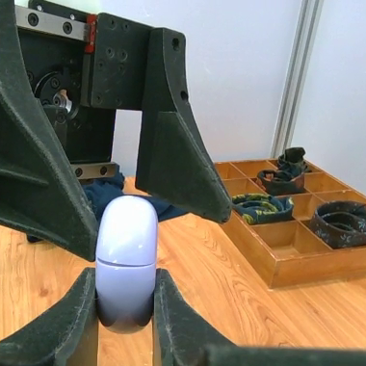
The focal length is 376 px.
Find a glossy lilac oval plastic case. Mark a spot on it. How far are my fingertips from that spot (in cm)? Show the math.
Where the fingertips would meet: pixel (128, 278), depth ≈ 14.9 cm
Glossy lilac oval plastic case: pixel (126, 256), depth ≈ 11.7 cm
Forward = object depth − fingertip depth = 11.7 − 14.9 = -3.2 cm
Right of the fingertips ≈ 0.1 cm
Down from the fingertips ≈ -1.1 cm
Total distance = √(forward² + right² + down²) = √((-3.2)² + 0.1² + (-1.1)²) = 3.4 cm
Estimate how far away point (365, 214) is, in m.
0.56
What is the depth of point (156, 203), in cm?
67.2
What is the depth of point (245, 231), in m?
0.57
